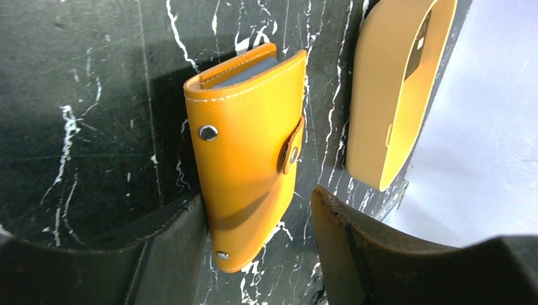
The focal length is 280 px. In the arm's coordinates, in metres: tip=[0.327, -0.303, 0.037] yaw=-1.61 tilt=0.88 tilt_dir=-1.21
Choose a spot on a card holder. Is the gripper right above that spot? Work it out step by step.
Card holder: at (244, 159)
Going straight down, the gripper lands at: (259, 187)
Gap right in the image ≈ -0.018 m
Gap up in the image ≈ 0.031 m
Image right, in the arm's axes = (cos(yaw), sin(yaw)) = (cos(-1.61), sin(-1.61)) = (-0.039, -0.999)
Image up, in the arm's axes = (-sin(yaw), cos(yaw)) = (0.999, -0.039)
Move = gap right × image right + gap up × image up = -0.018 × (-0.039, -0.999) + 0.031 × (0.999, -0.039) = (0.032, 0.017) m
Goal = tip + move = (0.327, -0.303) + (0.032, 0.017) = (0.359, -0.286) m
Length of the move = √(0.032² + 0.017²) = 0.036 m
Lined up (within 0.02 m)? 0.036 ≥ 0.02, so no
